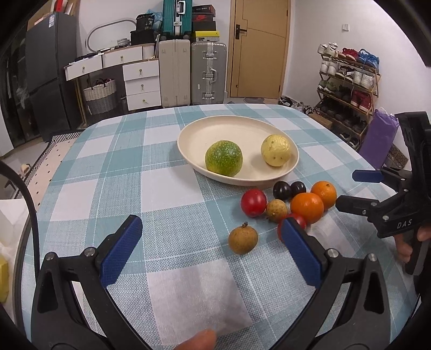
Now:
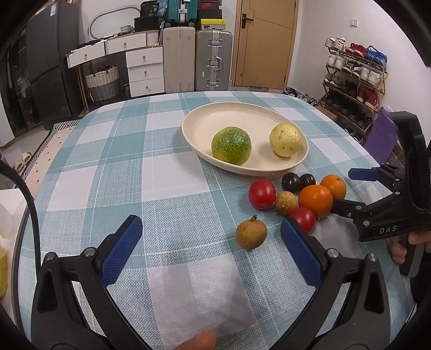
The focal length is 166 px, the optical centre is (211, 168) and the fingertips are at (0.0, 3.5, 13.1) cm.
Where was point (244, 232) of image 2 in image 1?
[235, 238]
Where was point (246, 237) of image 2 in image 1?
[237, 242]
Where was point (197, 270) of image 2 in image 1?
[193, 274]
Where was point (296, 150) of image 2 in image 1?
[287, 159]
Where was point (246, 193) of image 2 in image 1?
[238, 202]
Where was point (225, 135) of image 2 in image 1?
[217, 148]
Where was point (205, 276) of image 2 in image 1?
[201, 279]
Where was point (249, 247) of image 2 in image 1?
[241, 252]
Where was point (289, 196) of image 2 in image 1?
[279, 204]
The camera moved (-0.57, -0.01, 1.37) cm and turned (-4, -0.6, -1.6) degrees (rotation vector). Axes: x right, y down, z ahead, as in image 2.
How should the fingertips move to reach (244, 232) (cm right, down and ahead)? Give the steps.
In image 1: (235, 238)
Lens distortion: small
Without the rotation = (235, 238) rotated by (4, 0.6, 1.6) degrees = (234, 225)
Shift in x = 234 − 244 = -10 px
Pixels from centre = 234 − 211 = 23 px
Depth = (focal length × move right − pixels from centre × move ahead) ÷ shift = (166 × (-0.57) − 23 × 1.37) ÷ (-10) = (-94.62 − 31.51) ÷ (-10) = -126.13 ÷ (-10) = 12.6 cm
Right of the camera ≈ 2.7 cm
Down from the camera ≈ 5.2 cm
Offset = (right, down, depth) − fingertips = (2.7, 5.2, 12.6) − (0.0, 3.5, 13.1) = (2.7, 1.7, -0.5) cm
If I closed now, would that point be between the fingertips? maybe
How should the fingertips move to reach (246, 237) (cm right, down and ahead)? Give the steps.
In image 1: (237, 242)
Lens distortion: small
Without the rotation = (237, 242) rotated by (4, 0.6, 1.6) degrees = (236, 229)
Shift in x = 236 − 246 = -10 px
Pixels from centre = 236 − 211 = 25 px
Depth = (focal length × move right − pixels from centre × move ahead) ÷ shift = (166 × (-0.57) − 25 × 1.37) ÷ (-10) = (-94.62 − 34.25) ÷ (-10) = -128.87 ÷ (-10) = 12.9 cm
Right of the camera ≈ 3.0 cm
Down from the camera ≈ 5.8 cm
Offset = (right, down, depth) − fingertips = (3.0, 5.8, 12.9) − (0.0, 3.5, 13.1) = (3.0, 2.3, -0.2) cm
If I closed now, would that point be between the fingertips? no
